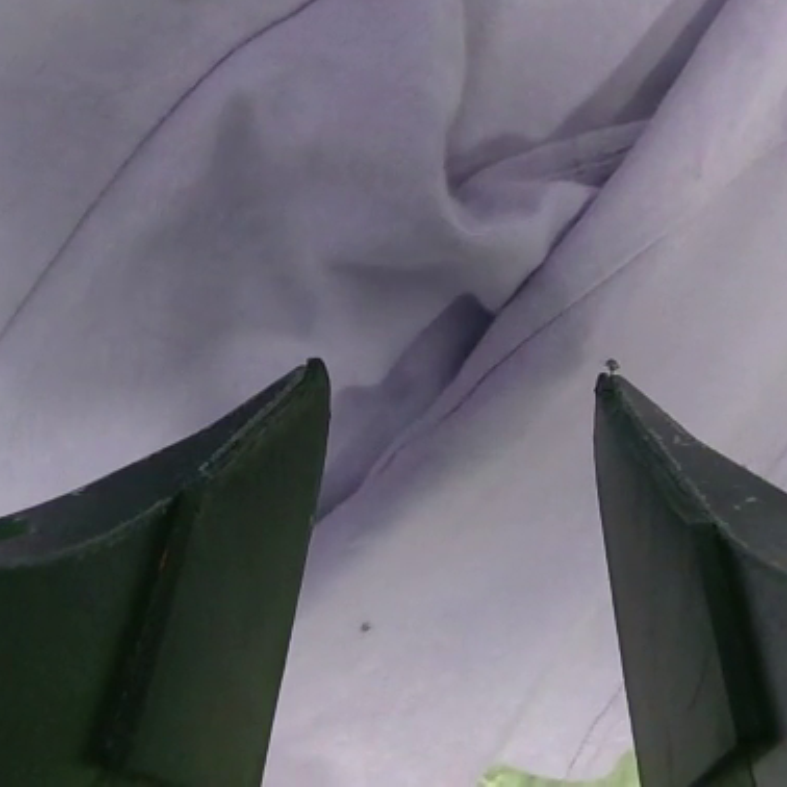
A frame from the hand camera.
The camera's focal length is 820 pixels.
Estimate how much forward motion is left before the fingertips draw level with the lavender cloth at [469, 94]. Use millimeters.
Around 52mm forward.

